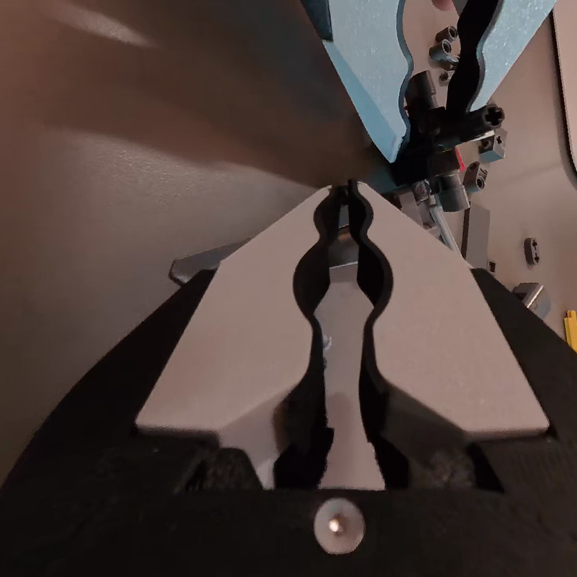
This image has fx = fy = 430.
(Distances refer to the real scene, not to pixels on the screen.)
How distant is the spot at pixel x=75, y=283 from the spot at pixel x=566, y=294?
From the spot at pixel x=566, y=294 to the spot at pixel x=75, y=283 it is 9.9 inches.
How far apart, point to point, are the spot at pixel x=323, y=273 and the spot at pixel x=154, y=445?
The 3D distance between the spot at pixel x=323, y=273 and the spot at pixel x=154, y=445 comes to 2.1 inches.
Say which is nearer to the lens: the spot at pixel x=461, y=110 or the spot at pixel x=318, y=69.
Of the spot at pixel x=461, y=110 and the spot at pixel x=318, y=69, the one in front from the camera's view is the spot at pixel x=461, y=110.
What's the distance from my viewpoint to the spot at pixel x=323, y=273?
From the viewpoint of this photo, the spot at pixel x=323, y=273 is 4.2 inches away.
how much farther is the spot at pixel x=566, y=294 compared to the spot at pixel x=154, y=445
From the viewpoint, the spot at pixel x=566, y=294 is farther than the spot at pixel x=154, y=445 by approximately 6.7 inches.
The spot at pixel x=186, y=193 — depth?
The range from the camera to the spot at pixel x=186, y=193 is 5.3 inches.
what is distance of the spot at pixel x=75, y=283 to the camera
The spot at pixel x=75, y=283 lies at roughly 4.8 inches from the camera.
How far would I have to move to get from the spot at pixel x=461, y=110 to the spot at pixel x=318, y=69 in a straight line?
The vector from the spot at pixel x=461, y=110 to the spot at pixel x=318, y=69 has a length of 2.3 inches.
